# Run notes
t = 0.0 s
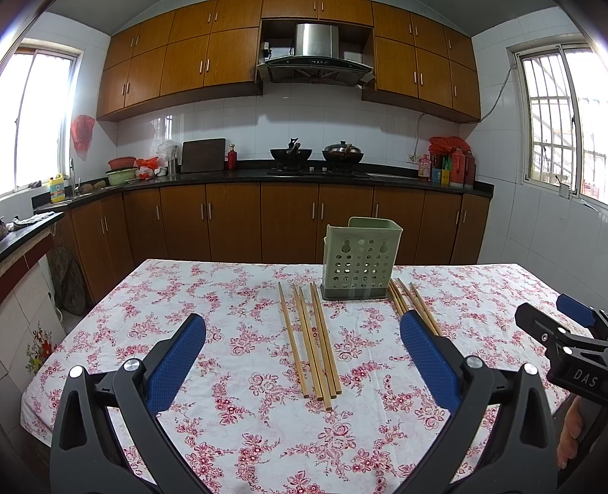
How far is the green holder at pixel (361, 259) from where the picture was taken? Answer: roughly 40 cm
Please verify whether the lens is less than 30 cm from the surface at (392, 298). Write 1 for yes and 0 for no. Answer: 0
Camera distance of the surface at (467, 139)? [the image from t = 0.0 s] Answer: roughly 174 cm
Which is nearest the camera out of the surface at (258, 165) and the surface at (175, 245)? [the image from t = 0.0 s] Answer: the surface at (175, 245)
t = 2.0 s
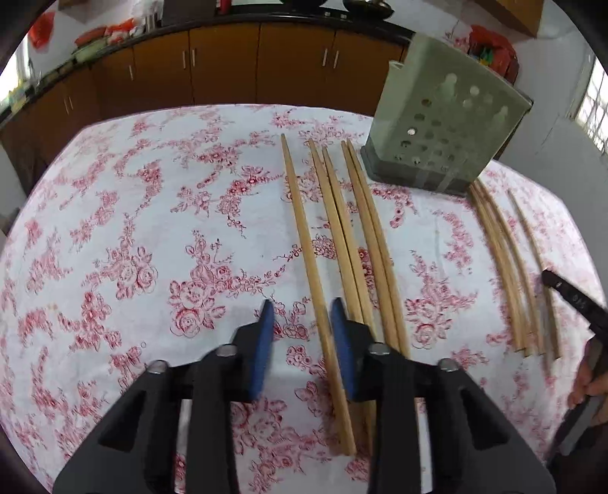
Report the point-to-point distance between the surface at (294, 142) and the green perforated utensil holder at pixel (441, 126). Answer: roughly 14 cm
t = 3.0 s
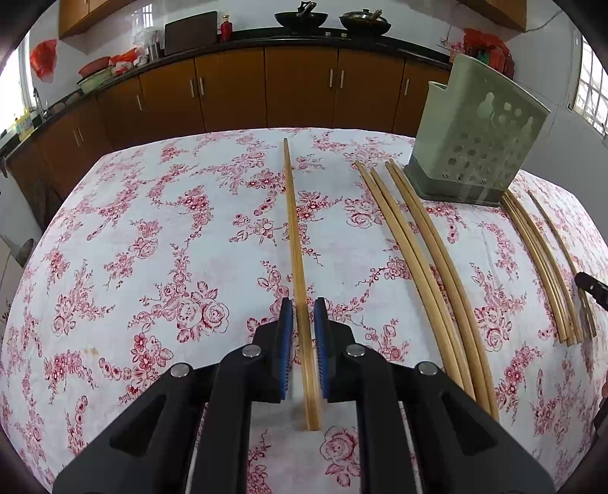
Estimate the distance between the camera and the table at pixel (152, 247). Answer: roughly 15 cm
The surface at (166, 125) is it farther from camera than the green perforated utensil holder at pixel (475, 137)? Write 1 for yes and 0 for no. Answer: 1
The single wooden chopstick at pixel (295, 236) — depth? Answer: roughly 16 cm
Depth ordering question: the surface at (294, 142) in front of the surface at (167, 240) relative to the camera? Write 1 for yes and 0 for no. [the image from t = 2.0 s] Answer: 0
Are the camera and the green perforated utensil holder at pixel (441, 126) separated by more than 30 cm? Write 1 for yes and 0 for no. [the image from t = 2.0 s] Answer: 0
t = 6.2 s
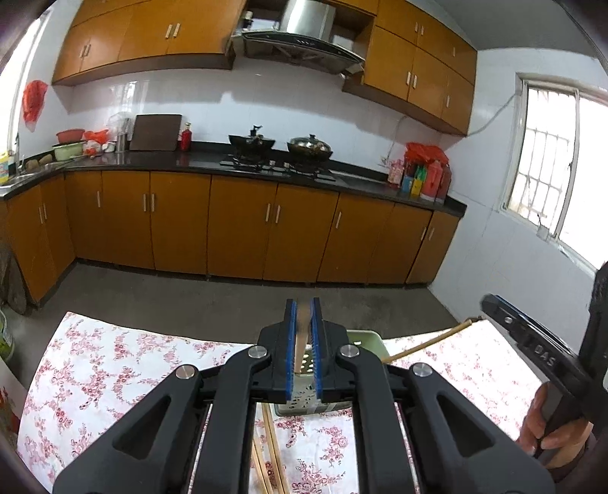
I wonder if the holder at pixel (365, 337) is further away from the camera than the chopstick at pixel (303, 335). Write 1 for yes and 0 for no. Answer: 1
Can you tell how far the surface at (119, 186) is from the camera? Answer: roughly 105 cm
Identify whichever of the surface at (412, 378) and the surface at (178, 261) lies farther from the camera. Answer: the surface at (178, 261)
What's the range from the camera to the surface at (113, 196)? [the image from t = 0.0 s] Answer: roughly 130 cm
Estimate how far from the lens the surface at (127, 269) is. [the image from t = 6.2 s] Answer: roughly 135 cm
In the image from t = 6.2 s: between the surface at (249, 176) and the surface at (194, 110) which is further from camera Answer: the surface at (194, 110)
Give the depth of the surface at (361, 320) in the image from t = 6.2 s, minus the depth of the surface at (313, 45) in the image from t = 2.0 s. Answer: 62 cm
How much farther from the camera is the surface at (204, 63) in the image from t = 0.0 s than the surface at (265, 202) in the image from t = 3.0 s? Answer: 108 cm
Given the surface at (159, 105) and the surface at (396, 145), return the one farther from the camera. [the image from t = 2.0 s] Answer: the surface at (159, 105)
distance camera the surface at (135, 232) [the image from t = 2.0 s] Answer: roughly 14 cm
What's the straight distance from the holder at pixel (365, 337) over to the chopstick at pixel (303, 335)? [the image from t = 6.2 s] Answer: roughly 21 cm
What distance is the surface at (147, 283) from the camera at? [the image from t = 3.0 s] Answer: roughly 13 cm
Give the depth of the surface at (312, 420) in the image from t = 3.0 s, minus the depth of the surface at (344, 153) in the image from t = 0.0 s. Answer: -150 cm
